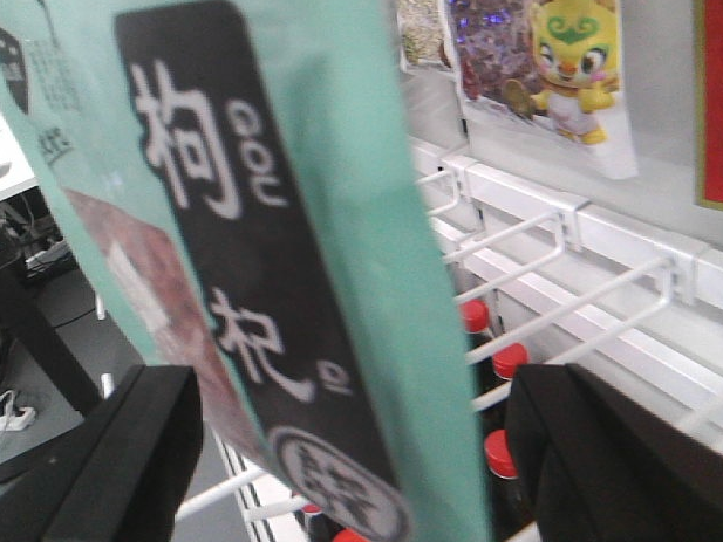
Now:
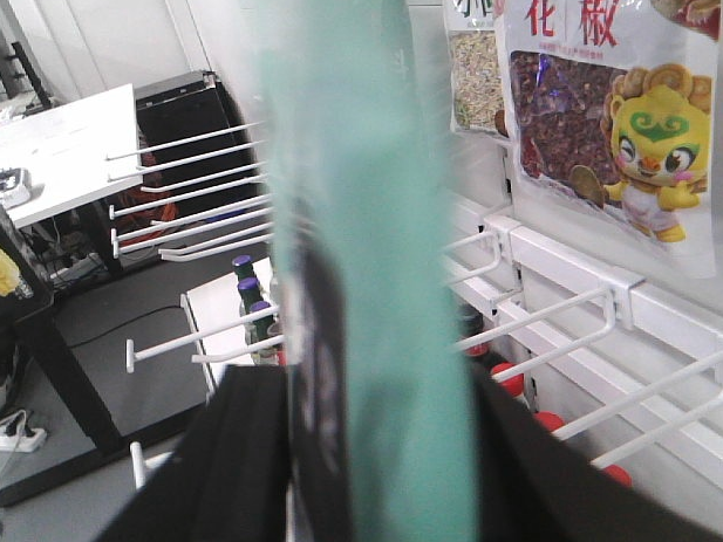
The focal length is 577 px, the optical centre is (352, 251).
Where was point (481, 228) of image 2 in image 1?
[440, 169]
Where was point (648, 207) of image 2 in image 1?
[570, 112]
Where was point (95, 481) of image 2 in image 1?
hidden
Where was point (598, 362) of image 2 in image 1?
[553, 288]
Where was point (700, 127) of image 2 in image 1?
[608, 25]
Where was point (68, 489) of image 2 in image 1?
hidden
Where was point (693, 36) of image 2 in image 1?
out of view
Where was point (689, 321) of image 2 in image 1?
[629, 234]
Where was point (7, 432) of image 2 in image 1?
out of view
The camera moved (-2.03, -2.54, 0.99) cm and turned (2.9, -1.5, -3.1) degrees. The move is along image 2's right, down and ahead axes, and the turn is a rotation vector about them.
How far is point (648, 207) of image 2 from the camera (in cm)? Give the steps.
Same point in image 1: (570, 112)
Lens distortion: small
With the camera's turn undone = (570, 112) rotated by (-2.9, 1.5, 3.1) degrees = (592, 154)
Parallax in x = 592 - 648 = -56 px
Pixels from centre = 592 - 352 = 240 px
Depth = (focal length × move right - pixels from centre × move ahead) / parallax = (577 × (-2.03) - 240 × 0.99) / (-56) = (-1171.31 - 237.6) / (-56) = -1408.91 / (-56) = 25.2 cm
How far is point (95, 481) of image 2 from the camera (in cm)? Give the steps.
Same point in image 1: hidden, so can't triangulate
Depth ≈ 169.2 cm
